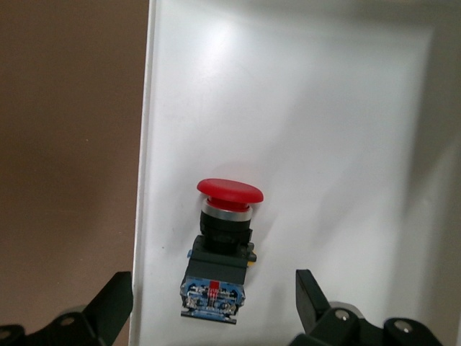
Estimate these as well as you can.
offset from gripper axis to the red button @ (229, 194): right: 0.9 cm and up: 5.0 cm
the red button @ (229, 194) depth estimate: 14.7 cm
